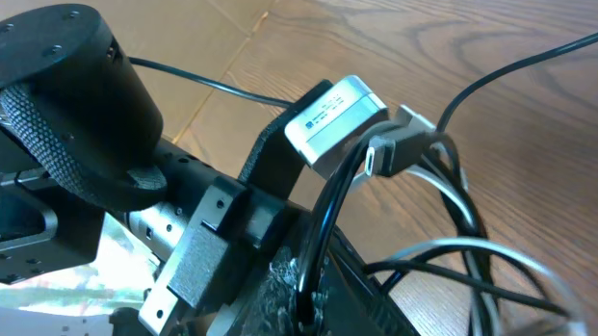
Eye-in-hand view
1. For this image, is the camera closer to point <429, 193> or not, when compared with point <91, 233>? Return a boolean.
false
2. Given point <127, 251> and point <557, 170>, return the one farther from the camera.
Point <127, 251> is further.
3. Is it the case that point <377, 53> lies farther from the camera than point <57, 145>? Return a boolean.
true
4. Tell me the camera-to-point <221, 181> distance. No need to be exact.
Close to 0.12 m.
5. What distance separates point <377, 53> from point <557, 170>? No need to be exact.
Estimated: 0.33 m.
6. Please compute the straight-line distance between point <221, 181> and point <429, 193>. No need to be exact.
roughly 0.33 m
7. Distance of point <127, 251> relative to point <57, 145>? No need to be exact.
Close to 1.12 m.
